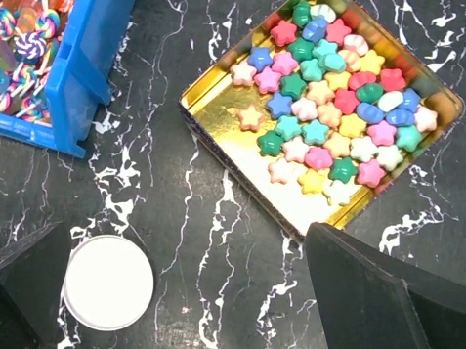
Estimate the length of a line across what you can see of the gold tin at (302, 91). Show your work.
True size ≈ 17.8 cm
Edge pixels: (248, 34), (390, 183)
Size in pixels = √((390 - 248)² + (183 - 34)²) = 206 px
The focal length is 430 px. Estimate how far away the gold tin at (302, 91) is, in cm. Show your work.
Depth = focal length · true size / size in pixels = 430 · 17.8 / 206 = 37.2 cm
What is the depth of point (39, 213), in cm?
40.7
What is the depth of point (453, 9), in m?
0.397
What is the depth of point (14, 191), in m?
0.412
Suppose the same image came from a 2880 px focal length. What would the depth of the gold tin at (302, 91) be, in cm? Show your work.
Depth = focal length · true size / size in pixels = 2880 · 17.8 / 206 = 248.9 cm
